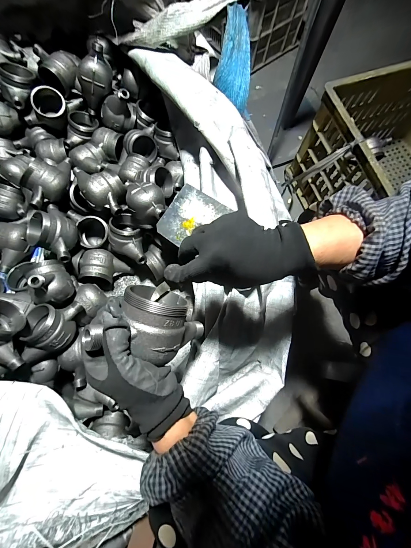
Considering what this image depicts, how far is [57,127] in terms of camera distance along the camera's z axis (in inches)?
27.63

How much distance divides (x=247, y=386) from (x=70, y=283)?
425mm

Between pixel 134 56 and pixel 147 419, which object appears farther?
pixel 134 56

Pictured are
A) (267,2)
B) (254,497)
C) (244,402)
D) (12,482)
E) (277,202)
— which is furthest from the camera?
(267,2)

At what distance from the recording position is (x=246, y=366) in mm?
510

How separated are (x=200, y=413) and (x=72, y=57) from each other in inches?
35.94

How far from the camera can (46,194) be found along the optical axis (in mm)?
579

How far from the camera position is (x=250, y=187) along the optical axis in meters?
0.489

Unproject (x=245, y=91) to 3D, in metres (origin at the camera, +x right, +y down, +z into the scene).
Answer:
(0.097, -0.444, 0.605)

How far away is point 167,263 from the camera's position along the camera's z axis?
613 mm

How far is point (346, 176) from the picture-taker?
635 mm

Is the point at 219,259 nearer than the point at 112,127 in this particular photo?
Yes

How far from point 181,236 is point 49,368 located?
40.1 centimetres

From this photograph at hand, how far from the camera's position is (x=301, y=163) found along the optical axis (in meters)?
0.809

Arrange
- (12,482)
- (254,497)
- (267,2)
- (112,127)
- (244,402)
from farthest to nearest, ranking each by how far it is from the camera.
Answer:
(267,2)
(112,127)
(244,402)
(12,482)
(254,497)

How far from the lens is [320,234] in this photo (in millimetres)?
277

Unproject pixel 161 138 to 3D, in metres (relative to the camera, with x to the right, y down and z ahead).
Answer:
(-0.123, -0.381, 0.699)

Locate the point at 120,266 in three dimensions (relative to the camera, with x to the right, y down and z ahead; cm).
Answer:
(-22.2, -1.9, 64.5)

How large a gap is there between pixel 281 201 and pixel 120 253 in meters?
0.423

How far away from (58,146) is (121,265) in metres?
0.383

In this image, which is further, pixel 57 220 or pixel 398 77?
pixel 398 77

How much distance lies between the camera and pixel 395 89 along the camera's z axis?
0.697m

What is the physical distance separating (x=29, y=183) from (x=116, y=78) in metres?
0.453
